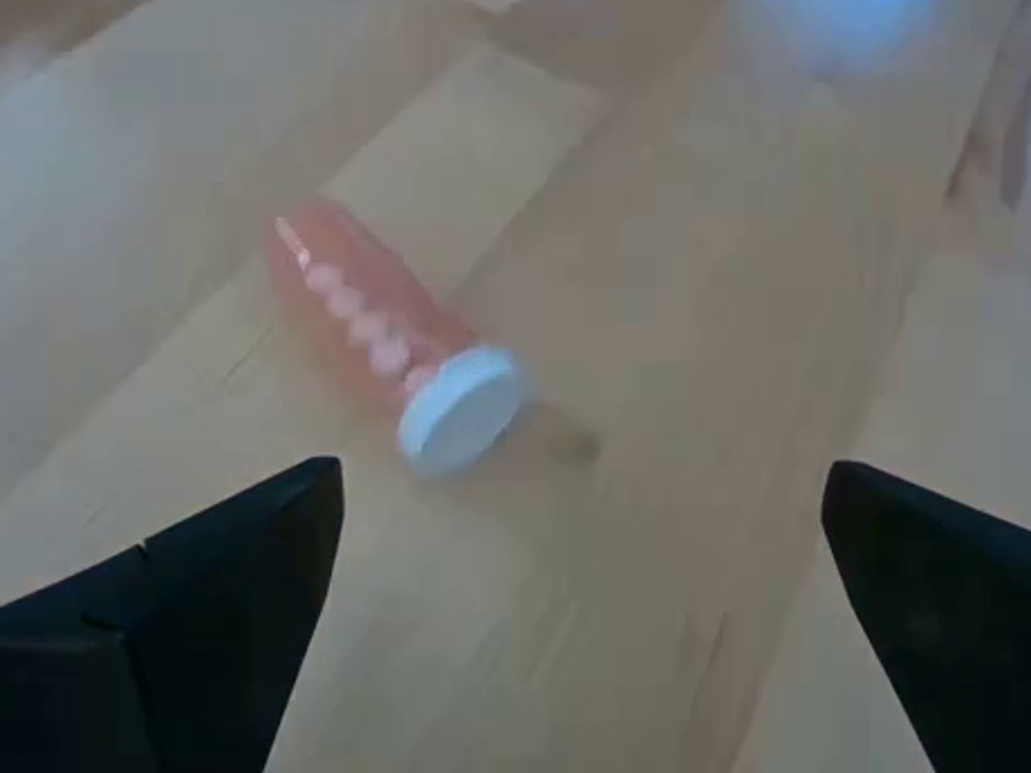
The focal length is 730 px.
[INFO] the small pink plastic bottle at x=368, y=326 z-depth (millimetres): 157
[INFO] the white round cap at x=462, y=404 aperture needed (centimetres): 3
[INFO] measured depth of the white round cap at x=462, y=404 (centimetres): 14
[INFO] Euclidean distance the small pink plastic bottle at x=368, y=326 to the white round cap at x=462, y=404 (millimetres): 34
